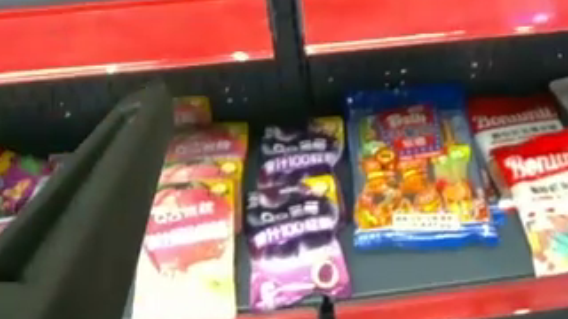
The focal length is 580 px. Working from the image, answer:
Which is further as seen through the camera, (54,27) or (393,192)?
(393,192)

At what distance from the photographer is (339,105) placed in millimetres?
790

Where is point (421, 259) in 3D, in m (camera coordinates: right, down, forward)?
(0.153, 0.111, 0.636)

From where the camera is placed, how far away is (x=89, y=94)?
2.689 feet

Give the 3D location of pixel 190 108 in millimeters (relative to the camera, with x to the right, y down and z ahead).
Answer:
(-118, -66, 778)

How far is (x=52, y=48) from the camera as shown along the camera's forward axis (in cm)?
33.2

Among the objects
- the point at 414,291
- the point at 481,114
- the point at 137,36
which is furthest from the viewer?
the point at 481,114

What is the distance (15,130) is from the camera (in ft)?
2.817

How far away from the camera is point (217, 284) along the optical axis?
25.20 inches

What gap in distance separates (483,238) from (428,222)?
64 mm

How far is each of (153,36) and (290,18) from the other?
0.076 meters

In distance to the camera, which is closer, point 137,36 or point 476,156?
point 137,36

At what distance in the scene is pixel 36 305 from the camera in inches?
3.16

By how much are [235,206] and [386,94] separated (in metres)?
0.247

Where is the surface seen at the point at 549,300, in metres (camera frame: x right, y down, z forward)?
(0.300, 0.161, 0.634)

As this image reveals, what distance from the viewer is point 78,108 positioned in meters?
0.835

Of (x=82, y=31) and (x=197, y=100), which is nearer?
(x=82, y=31)

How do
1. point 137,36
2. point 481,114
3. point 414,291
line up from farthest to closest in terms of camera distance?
1. point 481,114
2. point 414,291
3. point 137,36

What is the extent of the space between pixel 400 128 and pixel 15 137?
0.539 meters

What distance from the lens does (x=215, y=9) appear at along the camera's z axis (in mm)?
319

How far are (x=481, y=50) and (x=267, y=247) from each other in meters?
0.384

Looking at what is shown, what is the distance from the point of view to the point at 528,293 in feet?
2.051

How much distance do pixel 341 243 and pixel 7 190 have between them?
1.430ft
